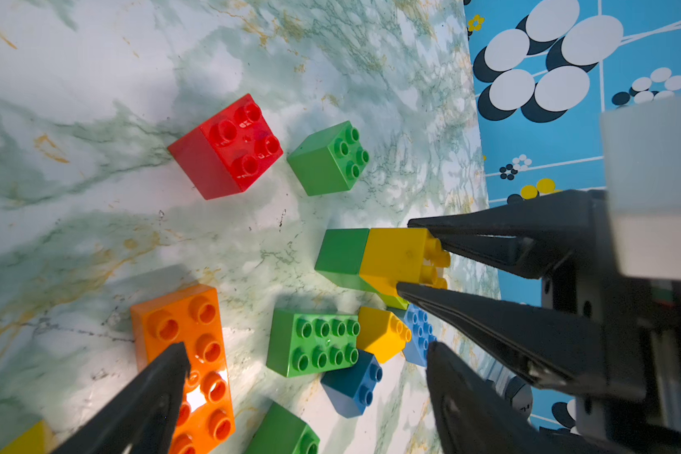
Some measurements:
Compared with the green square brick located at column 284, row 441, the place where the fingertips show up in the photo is higher.
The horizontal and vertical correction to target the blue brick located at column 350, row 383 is 3.3 cm to the right and 9.8 cm down.
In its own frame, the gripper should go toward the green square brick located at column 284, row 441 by 0.9 cm to the left and 8.5 cm down.
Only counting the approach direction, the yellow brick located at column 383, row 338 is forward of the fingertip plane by 8.2 cm.
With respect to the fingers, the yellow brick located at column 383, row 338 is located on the right.
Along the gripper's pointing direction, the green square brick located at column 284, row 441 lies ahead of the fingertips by 1.5 cm.
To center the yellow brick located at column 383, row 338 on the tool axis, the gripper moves 6.3 cm to the right and 9.5 cm down.
